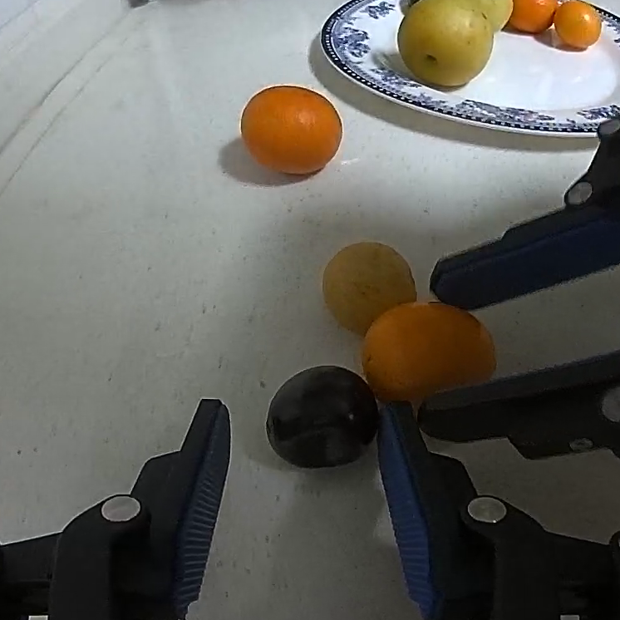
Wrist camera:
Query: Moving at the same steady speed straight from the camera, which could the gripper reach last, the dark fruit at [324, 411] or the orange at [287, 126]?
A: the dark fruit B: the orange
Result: B
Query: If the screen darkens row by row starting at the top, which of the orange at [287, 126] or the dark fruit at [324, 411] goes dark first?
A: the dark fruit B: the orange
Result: B
